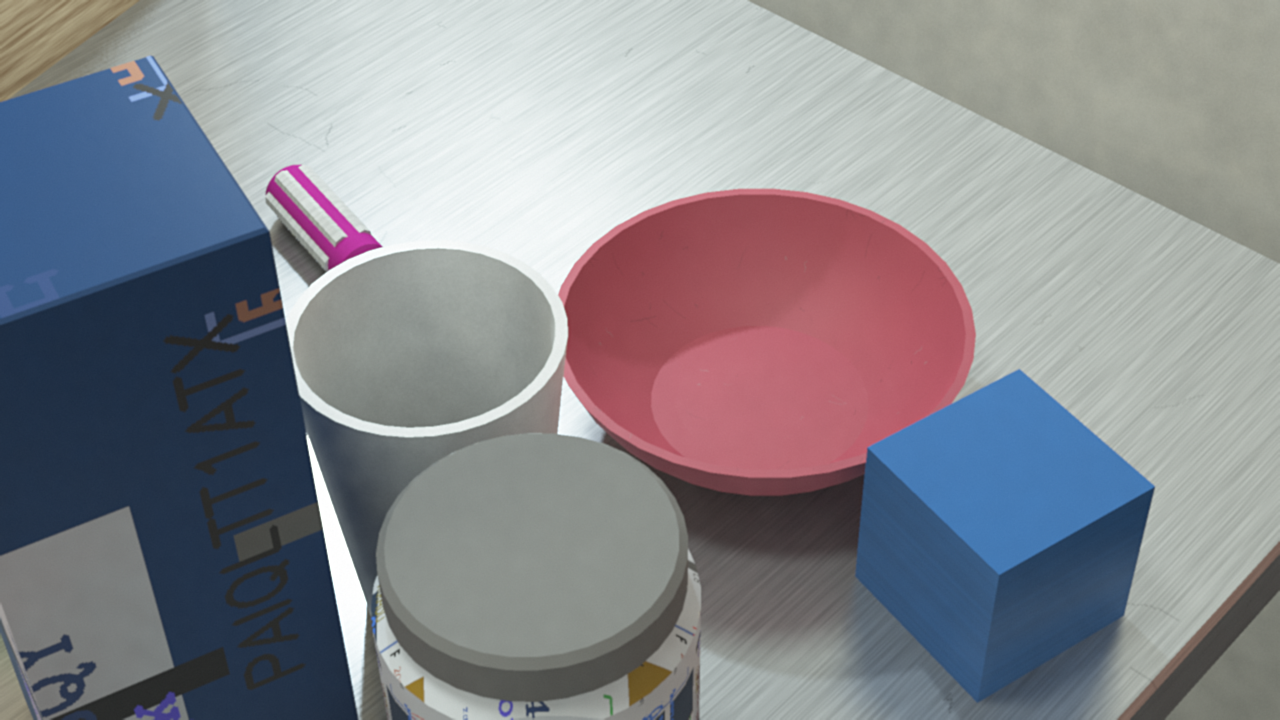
From the camera, how far is the point at (303,654) (cm)?
49.1 cm
Work out how much farther the cube at (1000,532) lies from the camera than the jar at (537,588) does. Give it in cm.
8.1 cm
What distance is there between the cube at (1000,532) and the jar at (537,588) (cm)?
14.1 cm
What distance separates the bowl at (762,337) from the camera (cm)?
64.9 cm
how far away is the point at (5,72) from the camera in this shot
Give it in cm.
74.6 cm
Which of the two, the point at (468,234) or the point at (68,689), is further from the camera?
The point at (468,234)
